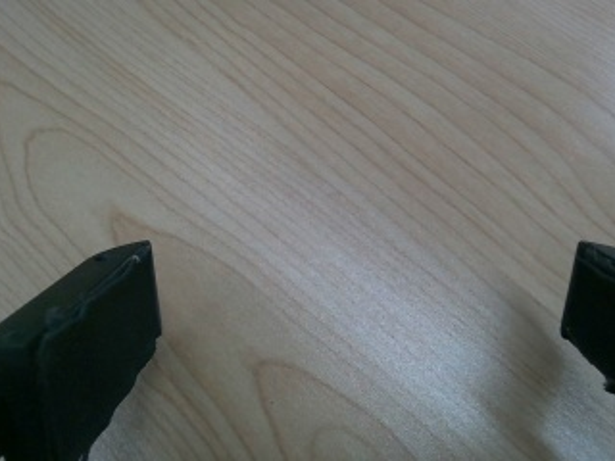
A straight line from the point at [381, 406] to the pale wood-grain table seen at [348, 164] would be 6.7cm long.
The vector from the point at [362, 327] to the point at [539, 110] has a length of 9.2cm.
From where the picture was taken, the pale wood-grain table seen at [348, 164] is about 12.3cm away.
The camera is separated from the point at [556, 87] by 13.5cm.
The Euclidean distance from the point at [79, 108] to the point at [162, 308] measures 7.4cm.
